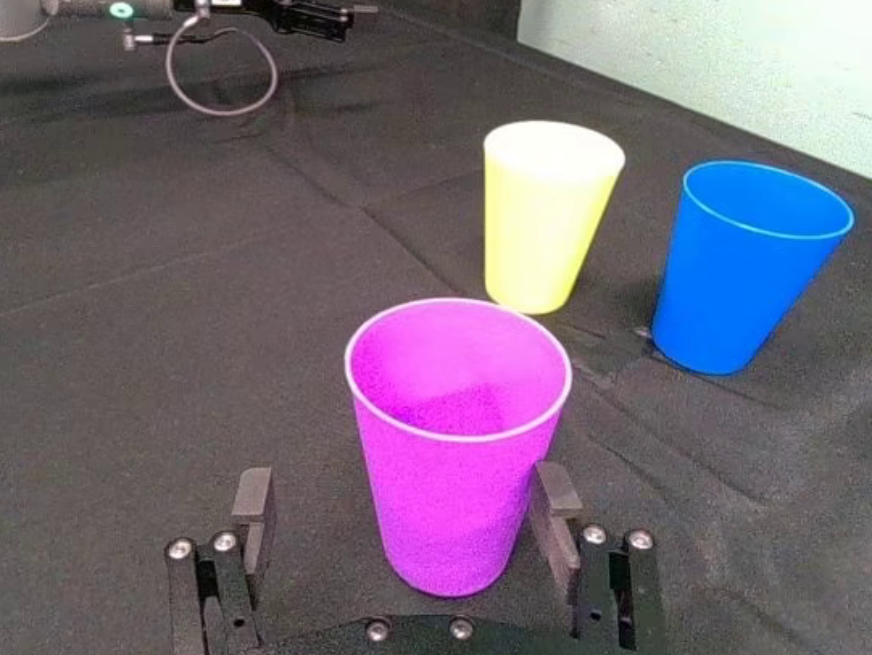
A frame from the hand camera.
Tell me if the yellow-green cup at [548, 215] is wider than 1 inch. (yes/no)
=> yes
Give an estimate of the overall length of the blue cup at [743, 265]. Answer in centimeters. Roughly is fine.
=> roughly 9 centimeters
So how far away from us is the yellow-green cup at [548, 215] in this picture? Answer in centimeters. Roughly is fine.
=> roughly 28 centimeters
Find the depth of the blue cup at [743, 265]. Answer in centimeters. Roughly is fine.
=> roughly 25 centimeters
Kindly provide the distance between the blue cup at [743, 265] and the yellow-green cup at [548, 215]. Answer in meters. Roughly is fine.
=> roughly 0.08 meters
